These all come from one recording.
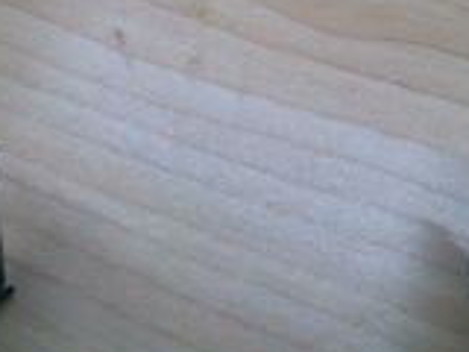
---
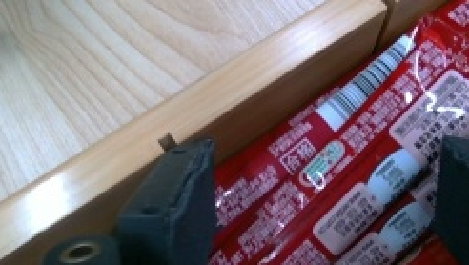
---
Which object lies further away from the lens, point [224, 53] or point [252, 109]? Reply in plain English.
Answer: Of point [224, 53] and point [252, 109], the one farther from the camera is point [224, 53].
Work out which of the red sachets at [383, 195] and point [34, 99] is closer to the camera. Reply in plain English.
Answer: In the depth comparison of the red sachets at [383, 195] and point [34, 99], the closer one is the red sachets at [383, 195].
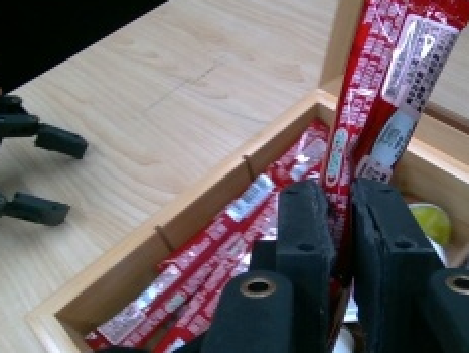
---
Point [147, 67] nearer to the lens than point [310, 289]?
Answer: No
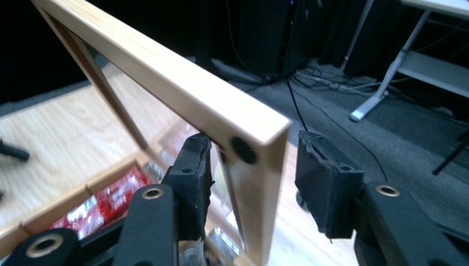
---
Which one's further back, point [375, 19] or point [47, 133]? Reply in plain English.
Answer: Between point [375, 19] and point [47, 133], the one lying at greater depth is point [375, 19].
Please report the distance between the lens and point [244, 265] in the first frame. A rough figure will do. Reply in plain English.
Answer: Point [244, 265] in the first frame is at a depth of 11 cm.
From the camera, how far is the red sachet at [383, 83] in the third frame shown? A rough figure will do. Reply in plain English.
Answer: Looking through the camera, the red sachet at [383, 83] in the third frame shown is about 9 cm away.
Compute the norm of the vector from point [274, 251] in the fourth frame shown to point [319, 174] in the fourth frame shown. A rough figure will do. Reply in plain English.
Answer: From point [274, 251] in the fourth frame shown to point [319, 174] in the fourth frame shown it is 29 cm.
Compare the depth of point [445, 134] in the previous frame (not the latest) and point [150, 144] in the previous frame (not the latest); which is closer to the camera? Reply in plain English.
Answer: Of the two, point [445, 134] in the previous frame (not the latest) and point [150, 144] in the previous frame (not the latest), the one nearest the camera is point [445, 134] in the previous frame (not the latest).
